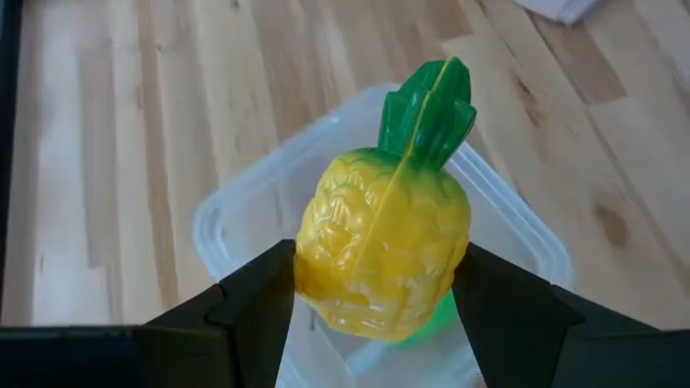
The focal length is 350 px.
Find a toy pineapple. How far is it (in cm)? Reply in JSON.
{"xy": [382, 236], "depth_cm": 8.3}
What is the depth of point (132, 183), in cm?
30.3
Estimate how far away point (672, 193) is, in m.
0.262
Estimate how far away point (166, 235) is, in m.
0.285
